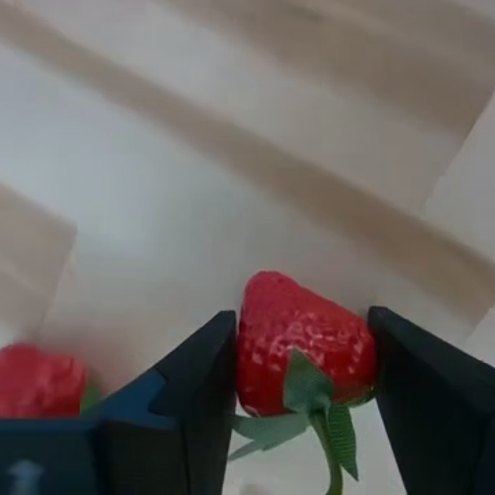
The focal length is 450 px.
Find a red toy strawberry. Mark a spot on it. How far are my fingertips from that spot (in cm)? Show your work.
Where the fingertips would meet: at (301, 330), depth ≈ 11.0 cm
Red toy strawberry: at (305, 343), depth ≈ 8.8 cm
Forward = object depth - fingertip depth = 8.8 - 11.0 = -2.2 cm
Right of the fingertips ≈ -0.1 cm
Down from the fingertips ≈ -0.1 cm
Distance = sqrt(forward^2 + right^2 + down^2) = sqrt((-2.2)^2 + (-0.1)^2 + (-0.1)^2) = 2.2 cm
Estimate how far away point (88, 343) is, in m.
0.124
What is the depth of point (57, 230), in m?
0.118
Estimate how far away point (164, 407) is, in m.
0.061
